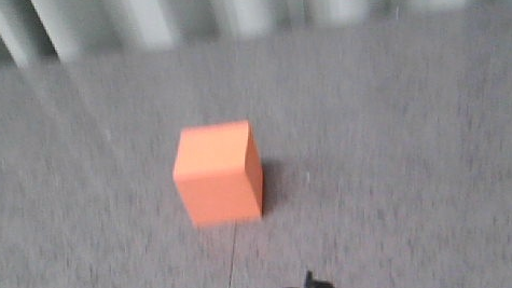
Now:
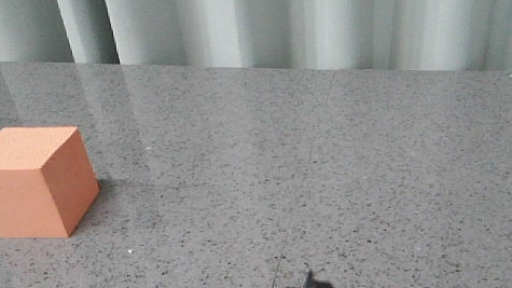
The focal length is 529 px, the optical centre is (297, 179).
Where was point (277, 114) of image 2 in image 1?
[213, 82]
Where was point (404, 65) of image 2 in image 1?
[317, 11]
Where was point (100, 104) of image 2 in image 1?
[53, 98]
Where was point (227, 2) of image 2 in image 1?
out of view
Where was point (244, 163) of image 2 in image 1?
hidden
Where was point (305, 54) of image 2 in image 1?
[228, 16]
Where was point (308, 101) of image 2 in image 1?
[238, 64]
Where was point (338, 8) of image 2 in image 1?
out of view
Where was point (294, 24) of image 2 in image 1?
out of view
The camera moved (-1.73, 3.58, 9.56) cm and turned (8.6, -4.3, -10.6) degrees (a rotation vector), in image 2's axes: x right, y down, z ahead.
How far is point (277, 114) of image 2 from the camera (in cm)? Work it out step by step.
Same point in image 1: (213, 82)
Lens distortion: small
With the camera's turn undone = (213, 82) rotated by (-8.6, 4.3, 10.6) degrees = (266, 153)
Parallax in y = 153 - 114 = 39 px
Pixels from centre = 153 - 179 = -26 px
Depth = (focal length * move down - pixels from centre * move ahead) / parallax = (529 * 3.58 - (-26) * 9.56) / 39 = (1893.82 - (-248.56)) / 39 = 2142.38 / 39 = 54.9 cm
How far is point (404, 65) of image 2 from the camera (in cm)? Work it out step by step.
Same point in image 1: (317, 11)
Lens distortion: small
With the camera's turn undone = (317, 11) rotated by (-8.6, 4.3, 10.6) degrees = (378, 104)
Parallax in y = 104 - 65 = 39 px
Pixels from centre = 104 - 179 = -75 px
Depth = (focal length * move down - pixels from centre * move ahead) / parallax = (529 * 3.58 - (-75) * 9.56) / 39 = (1893.82 - (-717)) / 39 = 2610.82 / 39 = 66.9 cm
